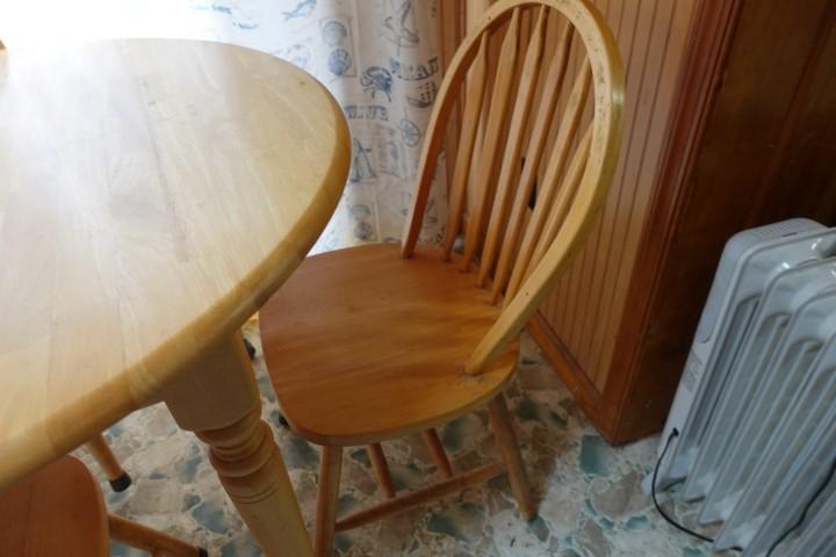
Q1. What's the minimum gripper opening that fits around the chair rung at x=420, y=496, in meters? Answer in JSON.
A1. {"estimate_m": 0.024}

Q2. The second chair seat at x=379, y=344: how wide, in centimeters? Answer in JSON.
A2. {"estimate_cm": 39.8}

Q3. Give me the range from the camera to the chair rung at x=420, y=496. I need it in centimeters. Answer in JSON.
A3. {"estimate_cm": 124.1}

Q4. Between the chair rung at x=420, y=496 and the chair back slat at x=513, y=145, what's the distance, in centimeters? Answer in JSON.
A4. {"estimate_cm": 62.6}

